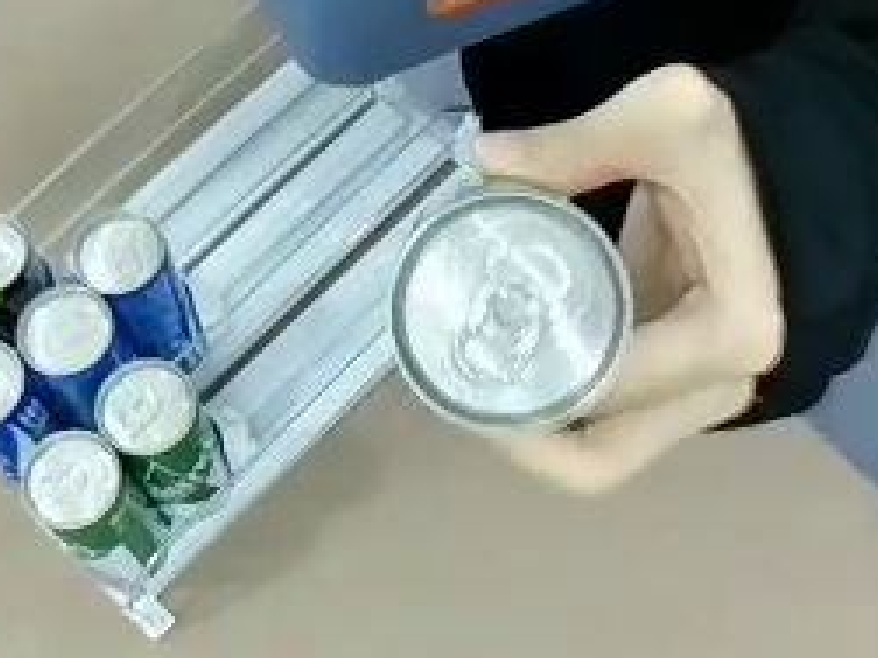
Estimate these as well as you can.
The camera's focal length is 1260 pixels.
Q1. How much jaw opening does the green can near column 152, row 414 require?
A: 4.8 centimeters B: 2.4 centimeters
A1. A: 4.8 centimeters

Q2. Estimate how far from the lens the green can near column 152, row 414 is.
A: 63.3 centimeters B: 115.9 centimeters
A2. A: 63.3 centimeters

